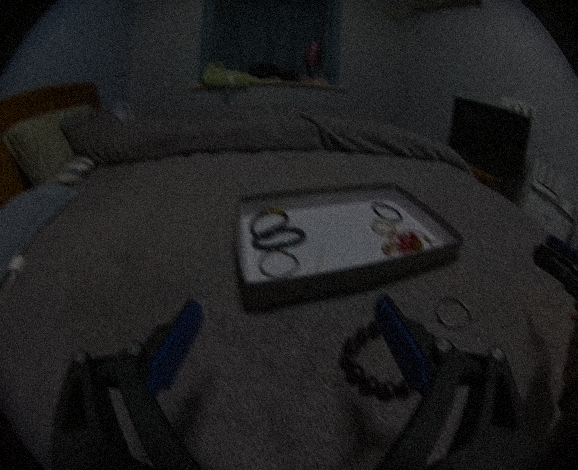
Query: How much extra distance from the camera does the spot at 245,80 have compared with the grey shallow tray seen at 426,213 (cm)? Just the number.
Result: 139.6
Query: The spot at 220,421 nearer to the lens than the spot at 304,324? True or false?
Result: True.
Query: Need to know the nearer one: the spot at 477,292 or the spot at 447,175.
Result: spot at 477,292
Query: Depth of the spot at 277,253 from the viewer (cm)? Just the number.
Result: 27.5
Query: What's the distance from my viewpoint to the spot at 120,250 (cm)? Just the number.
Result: 26.2
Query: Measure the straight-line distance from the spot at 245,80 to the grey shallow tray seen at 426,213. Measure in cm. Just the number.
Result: 213.6
